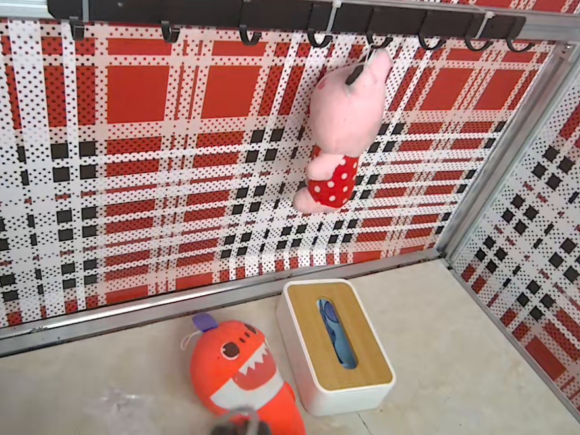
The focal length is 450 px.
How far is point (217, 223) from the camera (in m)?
0.712
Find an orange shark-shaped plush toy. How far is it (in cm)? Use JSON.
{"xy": [236, 377], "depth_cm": 54.7}
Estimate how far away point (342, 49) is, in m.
0.571
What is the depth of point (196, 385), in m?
0.556
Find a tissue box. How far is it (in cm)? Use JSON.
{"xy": [337, 388], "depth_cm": 59.4}
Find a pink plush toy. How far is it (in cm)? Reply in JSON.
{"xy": [346, 105], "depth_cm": 50.9}
